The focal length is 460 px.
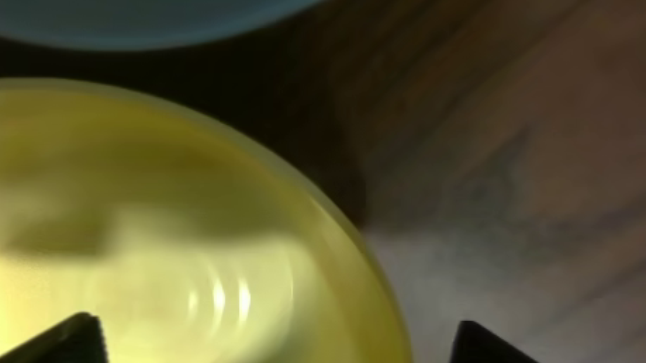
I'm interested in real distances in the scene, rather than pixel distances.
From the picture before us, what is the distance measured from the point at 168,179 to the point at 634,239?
4.97 inches

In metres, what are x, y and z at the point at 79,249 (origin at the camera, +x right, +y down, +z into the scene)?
(-0.061, 0.017, 0.107)

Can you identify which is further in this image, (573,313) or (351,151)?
(573,313)

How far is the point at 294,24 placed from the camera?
0.107 m

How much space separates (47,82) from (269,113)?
5.3 cm

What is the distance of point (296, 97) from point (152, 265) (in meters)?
0.055

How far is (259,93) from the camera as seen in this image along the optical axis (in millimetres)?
110

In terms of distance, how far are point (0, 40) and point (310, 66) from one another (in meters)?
0.072

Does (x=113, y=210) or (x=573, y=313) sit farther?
(x=573, y=313)

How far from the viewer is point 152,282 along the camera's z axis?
113mm

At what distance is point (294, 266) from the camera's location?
11.6cm

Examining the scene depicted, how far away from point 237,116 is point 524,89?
71 millimetres

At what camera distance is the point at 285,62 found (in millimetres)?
109

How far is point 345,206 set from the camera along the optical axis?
12.1 centimetres

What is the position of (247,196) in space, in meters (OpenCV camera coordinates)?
(-0.018, 0.003, 0.108)

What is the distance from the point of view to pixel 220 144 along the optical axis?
0.344 ft

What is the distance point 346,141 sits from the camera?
0.116 m

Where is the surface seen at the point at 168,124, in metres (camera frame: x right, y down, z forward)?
(-0.035, -0.013, 0.101)

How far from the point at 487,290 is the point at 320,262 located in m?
0.051

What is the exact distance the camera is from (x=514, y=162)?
12.4 centimetres

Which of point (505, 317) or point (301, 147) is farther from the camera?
point (505, 317)
